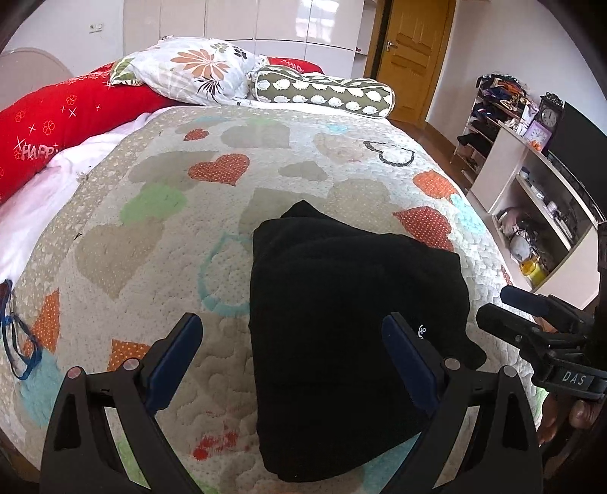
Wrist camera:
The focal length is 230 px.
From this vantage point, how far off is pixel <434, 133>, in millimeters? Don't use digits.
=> two thousand two hundred seven millimetres
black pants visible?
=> yes
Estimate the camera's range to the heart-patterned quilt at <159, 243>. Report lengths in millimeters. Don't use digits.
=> two hundred fifteen millimetres
